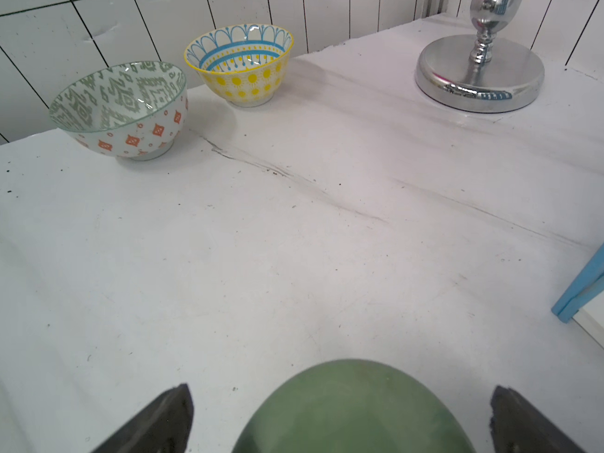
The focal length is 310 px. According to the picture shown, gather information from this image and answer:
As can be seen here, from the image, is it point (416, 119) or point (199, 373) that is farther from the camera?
point (416, 119)

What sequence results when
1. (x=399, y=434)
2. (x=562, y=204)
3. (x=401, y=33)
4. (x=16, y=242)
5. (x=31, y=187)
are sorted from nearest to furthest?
(x=399, y=434) → (x=562, y=204) → (x=16, y=242) → (x=31, y=187) → (x=401, y=33)

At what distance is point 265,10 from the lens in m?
0.46

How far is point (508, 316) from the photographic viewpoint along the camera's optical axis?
19.4cm

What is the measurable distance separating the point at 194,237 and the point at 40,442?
14.2 cm

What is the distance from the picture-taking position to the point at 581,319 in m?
0.18

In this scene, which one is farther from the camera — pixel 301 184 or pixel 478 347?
pixel 301 184

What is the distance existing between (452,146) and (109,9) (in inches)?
16.54

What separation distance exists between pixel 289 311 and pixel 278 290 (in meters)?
0.02

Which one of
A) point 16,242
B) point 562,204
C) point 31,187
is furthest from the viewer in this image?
point 31,187

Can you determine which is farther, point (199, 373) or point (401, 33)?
point (401, 33)

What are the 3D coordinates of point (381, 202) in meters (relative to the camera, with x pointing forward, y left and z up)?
(0.271, -0.072, 0.020)

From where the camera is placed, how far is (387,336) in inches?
7.80

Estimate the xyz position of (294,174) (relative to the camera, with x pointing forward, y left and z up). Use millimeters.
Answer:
(308, 6, 47)

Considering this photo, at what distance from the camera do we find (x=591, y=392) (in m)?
0.16

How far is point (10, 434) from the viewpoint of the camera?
0.20 m

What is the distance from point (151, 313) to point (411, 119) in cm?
30.9

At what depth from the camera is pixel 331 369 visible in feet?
0.35

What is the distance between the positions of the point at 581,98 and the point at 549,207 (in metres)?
0.20

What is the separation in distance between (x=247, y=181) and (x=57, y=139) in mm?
242

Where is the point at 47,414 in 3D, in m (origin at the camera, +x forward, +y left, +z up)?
(0.200, 0.146, -0.102)

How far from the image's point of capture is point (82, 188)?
33.0 centimetres

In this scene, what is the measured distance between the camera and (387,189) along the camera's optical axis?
0.919ft
